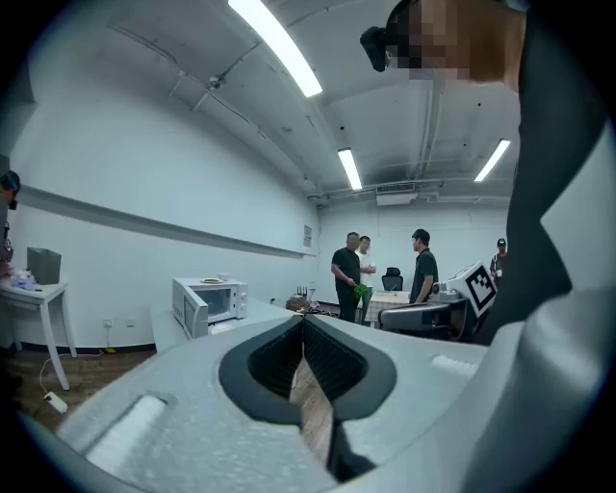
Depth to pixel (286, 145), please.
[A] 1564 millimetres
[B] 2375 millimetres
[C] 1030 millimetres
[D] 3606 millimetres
B
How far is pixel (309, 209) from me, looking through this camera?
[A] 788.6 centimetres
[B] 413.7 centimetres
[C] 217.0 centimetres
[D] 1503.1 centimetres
B
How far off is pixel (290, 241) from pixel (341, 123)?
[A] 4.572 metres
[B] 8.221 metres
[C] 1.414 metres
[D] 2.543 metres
D
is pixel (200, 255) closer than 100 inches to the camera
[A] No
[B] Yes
B
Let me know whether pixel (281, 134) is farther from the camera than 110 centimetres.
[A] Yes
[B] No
A
